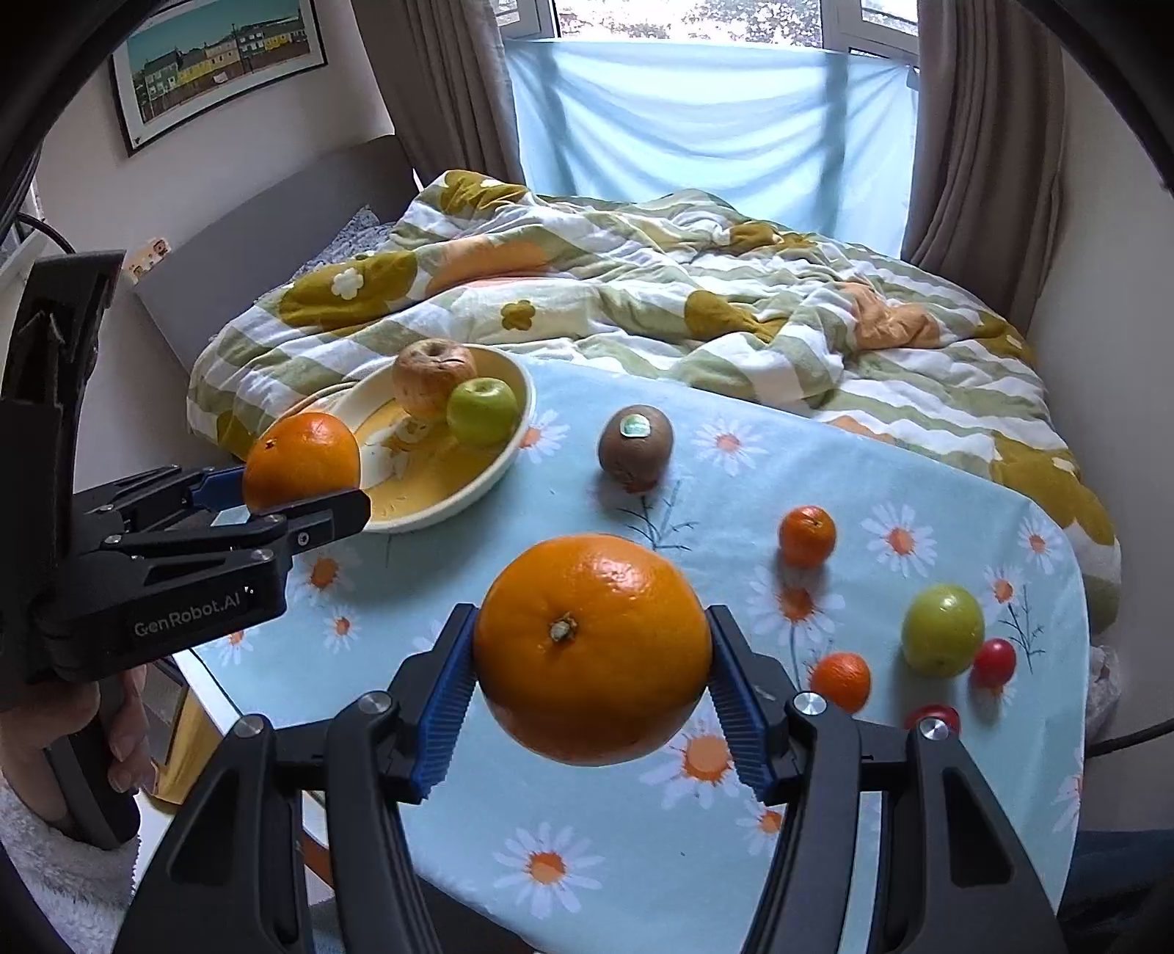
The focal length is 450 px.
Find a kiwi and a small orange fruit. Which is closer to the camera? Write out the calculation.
Kiwi: at (637, 435), depth ≈ 28.5 cm
Small orange fruit: at (593, 647), depth ≈ 8.5 cm
Compare the depths: 8.5 < 28.5
Closer to the camera: small orange fruit
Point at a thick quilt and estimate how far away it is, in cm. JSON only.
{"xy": [682, 289], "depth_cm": 70.0}
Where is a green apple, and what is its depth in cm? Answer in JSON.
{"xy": [943, 627], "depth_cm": 17.3}
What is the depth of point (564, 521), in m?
0.295
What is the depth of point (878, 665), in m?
0.208
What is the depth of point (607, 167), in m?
1.224
